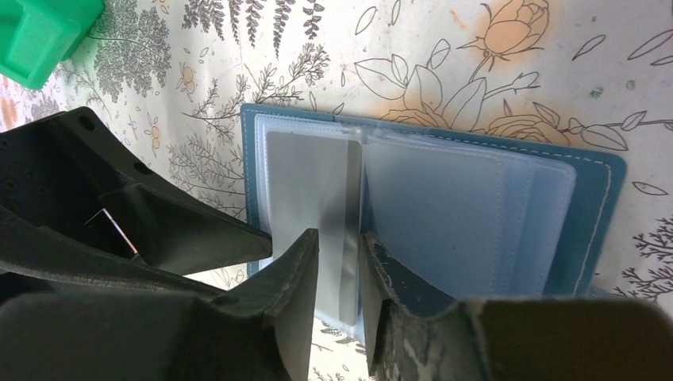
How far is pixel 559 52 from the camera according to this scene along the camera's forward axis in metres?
0.101

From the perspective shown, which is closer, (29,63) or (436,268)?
(436,268)

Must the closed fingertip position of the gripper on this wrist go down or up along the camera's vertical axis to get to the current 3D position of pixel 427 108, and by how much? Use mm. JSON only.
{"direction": "up", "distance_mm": 50}

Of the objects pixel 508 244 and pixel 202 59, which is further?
pixel 202 59

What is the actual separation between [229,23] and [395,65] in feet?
0.336

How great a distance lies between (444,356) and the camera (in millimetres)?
44

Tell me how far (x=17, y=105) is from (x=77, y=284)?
466 mm

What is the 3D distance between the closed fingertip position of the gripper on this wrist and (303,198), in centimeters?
2.8

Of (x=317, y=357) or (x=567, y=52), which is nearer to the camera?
(x=567, y=52)

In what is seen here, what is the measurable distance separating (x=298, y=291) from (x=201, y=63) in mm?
165

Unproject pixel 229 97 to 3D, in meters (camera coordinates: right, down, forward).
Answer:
(-0.062, -0.055, 0.192)

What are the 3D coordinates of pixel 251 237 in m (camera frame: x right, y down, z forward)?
(-0.046, 0.023, 0.180)

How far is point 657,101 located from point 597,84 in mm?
15

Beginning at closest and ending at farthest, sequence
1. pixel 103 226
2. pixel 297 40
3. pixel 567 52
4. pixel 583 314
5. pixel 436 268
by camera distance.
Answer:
pixel 583 314 < pixel 567 52 < pixel 436 268 < pixel 297 40 < pixel 103 226

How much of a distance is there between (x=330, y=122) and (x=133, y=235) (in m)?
0.122

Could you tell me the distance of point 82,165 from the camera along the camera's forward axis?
6.58 inches

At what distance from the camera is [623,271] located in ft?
0.334

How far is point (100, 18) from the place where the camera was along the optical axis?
263mm

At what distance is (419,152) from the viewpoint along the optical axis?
0.128m

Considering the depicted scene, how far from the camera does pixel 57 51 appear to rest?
0.823 ft

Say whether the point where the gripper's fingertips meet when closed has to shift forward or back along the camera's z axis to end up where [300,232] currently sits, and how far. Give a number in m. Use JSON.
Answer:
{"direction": "forward", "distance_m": 0.021}

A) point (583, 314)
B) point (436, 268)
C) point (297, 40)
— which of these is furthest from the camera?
point (297, 40)

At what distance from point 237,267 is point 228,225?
0.171 ft

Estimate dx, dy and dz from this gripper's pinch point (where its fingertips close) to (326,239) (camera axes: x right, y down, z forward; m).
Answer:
(-0.005, 0.003, 0.012)

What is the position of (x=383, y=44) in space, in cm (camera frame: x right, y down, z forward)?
(1.7, -5.8, 13.3)

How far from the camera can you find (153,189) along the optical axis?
0.170m

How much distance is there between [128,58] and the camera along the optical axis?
250 millimetres
